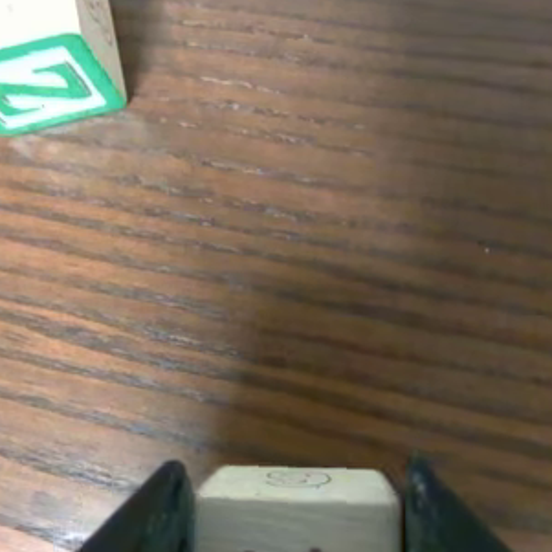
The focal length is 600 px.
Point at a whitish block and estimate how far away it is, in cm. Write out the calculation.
Location: (298, 527)
Edge pixels: (195, 545), (400, 545)
Apparent span = 400 - 195 = 205 px
Actual span: about 2.8 cm
Depth = focal length * actual span / apparent span = 600 * 2.8 / 205 = 8.2 cm
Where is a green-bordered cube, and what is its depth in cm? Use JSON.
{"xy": [13, 21], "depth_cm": 10.2}
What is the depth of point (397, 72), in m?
0.131
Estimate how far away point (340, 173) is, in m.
0.128
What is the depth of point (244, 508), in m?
0.080
